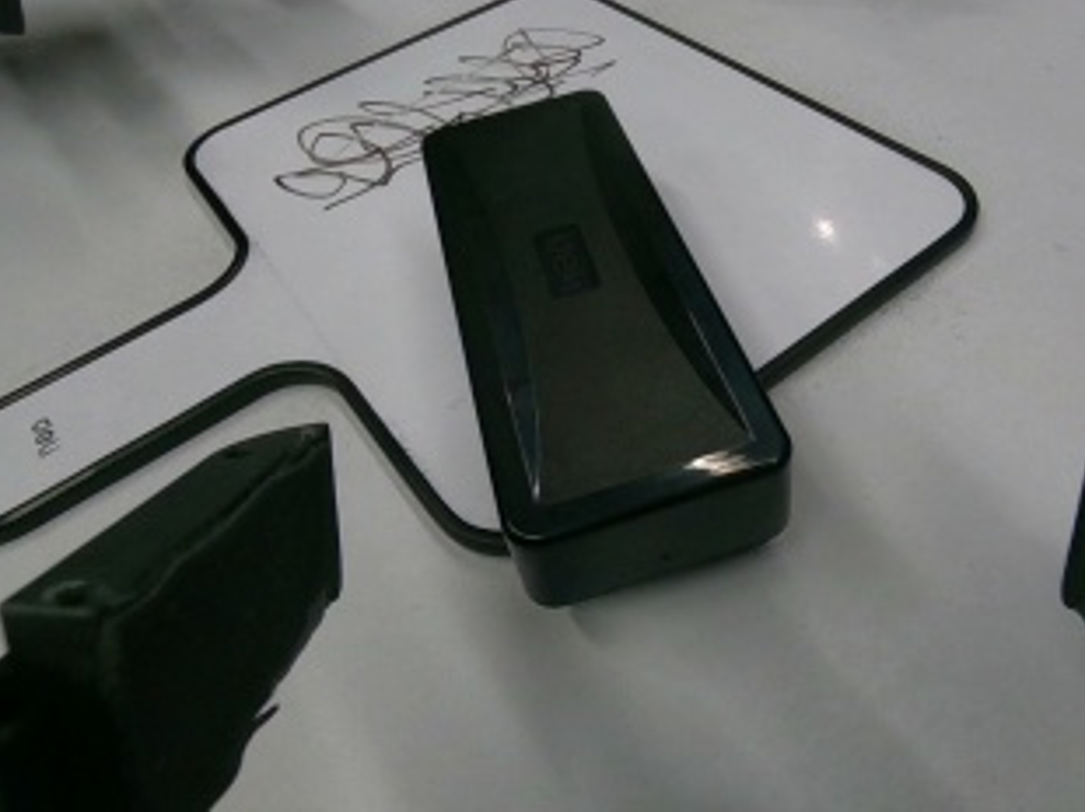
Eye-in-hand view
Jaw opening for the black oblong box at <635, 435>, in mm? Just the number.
47
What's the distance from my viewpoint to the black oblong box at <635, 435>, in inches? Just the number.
5.0
